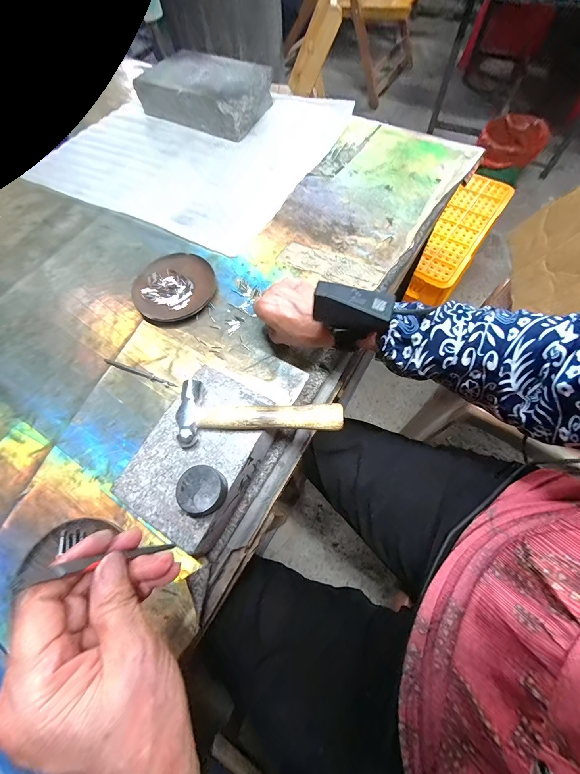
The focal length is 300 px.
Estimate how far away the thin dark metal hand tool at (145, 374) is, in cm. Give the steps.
Edge pixels: (104, 359), (176, 386)
Actual size across the line of sight: about 9.6 cm
Apparent size = sqrt((176 - 104)^2 + (386 - 359)^2) = 77 px
Depth = focal length * actual size / apparent size = 300 * 9.6 / 77 = 37.4 cm
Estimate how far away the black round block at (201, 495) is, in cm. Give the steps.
Edge pixels: (201, 464), (201, 518)
Actual size across the line of sight: about 4.5 cm
Apparent size = 518 - 464 = 54 px
Depth = focal length * actual size / apparent size = 300 * 4.5 / 54 = 25.0 cm
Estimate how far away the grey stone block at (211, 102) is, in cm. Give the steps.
Edge pixels: (137, 76), (268, 109)
Actual size across the line of sight: about 26.2 cm
Apparent size = sqrt((268 - 137)^2 + (109 - 76)^2) = 135 px
Depth = focal length * actual size / apparent size = 300 * 26.2 / 135 = 58.2 cm
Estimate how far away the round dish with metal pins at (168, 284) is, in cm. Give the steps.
Edge pixels: (131, 288), (217, 288)
Actual size across the line of sight: about 12.1 cm
Apparent size = 217 - 131 = 86 px
Depth = focal length * actual size / apparent size = 300 * 12.1 / 86 = 42.2 cm
